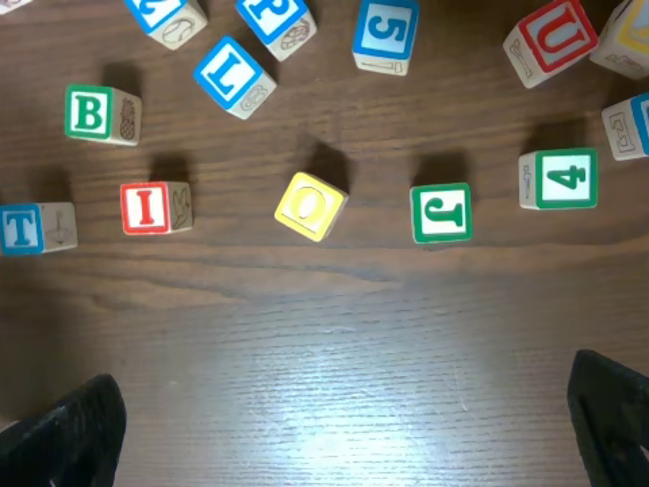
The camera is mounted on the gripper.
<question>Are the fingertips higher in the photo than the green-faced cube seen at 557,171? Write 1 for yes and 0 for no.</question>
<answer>0.</answer>
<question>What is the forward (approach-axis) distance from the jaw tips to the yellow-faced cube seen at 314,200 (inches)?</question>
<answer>The yellow-faced cube seen at 314,200 is 6.1 inches ahead.</answer>
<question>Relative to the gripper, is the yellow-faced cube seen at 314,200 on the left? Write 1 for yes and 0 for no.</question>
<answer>1</answer>
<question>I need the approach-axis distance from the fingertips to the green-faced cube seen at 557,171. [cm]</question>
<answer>The green-faced cube seen at 557,171 is 14.5 centimeters ahead.</answer>
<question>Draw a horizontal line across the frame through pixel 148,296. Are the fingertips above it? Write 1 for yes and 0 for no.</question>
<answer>0.</answer>
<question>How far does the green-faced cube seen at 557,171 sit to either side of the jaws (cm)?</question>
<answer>About 11.3 centimeters to the right, I think.</answer>
